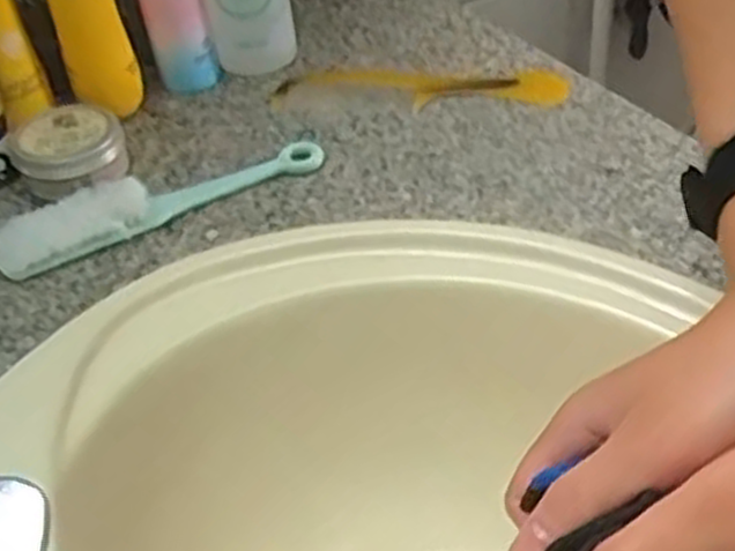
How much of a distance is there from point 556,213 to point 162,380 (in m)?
0.24

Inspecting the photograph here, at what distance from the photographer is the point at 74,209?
21.55 inches

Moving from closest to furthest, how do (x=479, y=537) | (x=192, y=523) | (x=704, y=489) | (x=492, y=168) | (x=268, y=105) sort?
(x=704, y=489) < (x=192, y=523) < (x=479, y=537) < (x=492, y=168) < (x=268, y=105)

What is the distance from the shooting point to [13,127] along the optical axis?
0.59m

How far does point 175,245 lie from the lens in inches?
21.50

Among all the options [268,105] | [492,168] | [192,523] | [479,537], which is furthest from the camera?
[268,105]

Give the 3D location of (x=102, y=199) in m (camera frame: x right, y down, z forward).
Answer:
(-0.159, -0.045, 0.552)

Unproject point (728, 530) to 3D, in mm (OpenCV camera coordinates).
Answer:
(106, 75, 263)

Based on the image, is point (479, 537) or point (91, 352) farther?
point (479, 537)

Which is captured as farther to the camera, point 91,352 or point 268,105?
point 268,105

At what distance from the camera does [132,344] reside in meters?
0.47

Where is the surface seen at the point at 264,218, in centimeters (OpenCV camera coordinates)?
(-6.3, -3.4, 56.0)

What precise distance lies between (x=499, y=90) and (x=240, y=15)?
0.633 ft

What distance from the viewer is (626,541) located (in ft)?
0.89

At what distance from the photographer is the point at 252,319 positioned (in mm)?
488

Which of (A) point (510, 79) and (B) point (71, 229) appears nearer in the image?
(B) point (71, 229)

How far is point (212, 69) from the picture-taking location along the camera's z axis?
0.68 meters

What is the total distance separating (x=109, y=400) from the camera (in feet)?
1.47

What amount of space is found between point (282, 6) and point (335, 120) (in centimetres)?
11.0

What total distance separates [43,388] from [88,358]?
26 millimetres

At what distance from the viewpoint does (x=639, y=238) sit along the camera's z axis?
0.51 metres

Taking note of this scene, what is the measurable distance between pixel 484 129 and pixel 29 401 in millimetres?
332

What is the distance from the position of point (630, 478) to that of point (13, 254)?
0.38 meters
